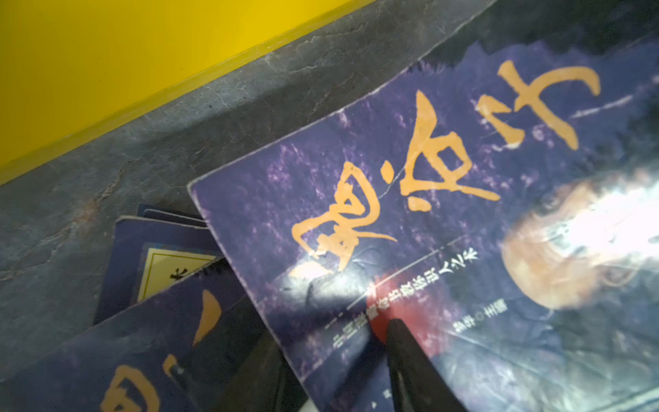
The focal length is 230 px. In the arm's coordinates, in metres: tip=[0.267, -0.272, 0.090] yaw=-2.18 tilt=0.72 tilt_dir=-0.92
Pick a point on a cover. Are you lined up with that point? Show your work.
Cover: pixel (456, 208)
Going straight down, the gripper lands at: (331, 336)
Gap right in the image ≈ 0.047 m
Gap up in the image ≈ 0.048 m
Image right, in the arm's axes = (cos(yaw), sin(yaw)) = (cos(-2.18), sin(-2.18)) = (-0.572, -0.820)
Image up, in the arm's axes = (-sin(yaw), cos(yaw)) = (0.820, -0.572)
Move = gap right × image right + gap up × image up = 0.047 × (-0.572, -0.820) + 0.048 × (0.820, -0.572) = (0.012, -0.066) m
Target = tip + move = (0.267, -0.272) + (0.012, -0.066) = (0.279, -0.338) m
Length of the move = √(0.012² + (-0.066)²) = 0.067 m
Lined up (within 0.02 m)? 0.067 ≥ 0.02, so no
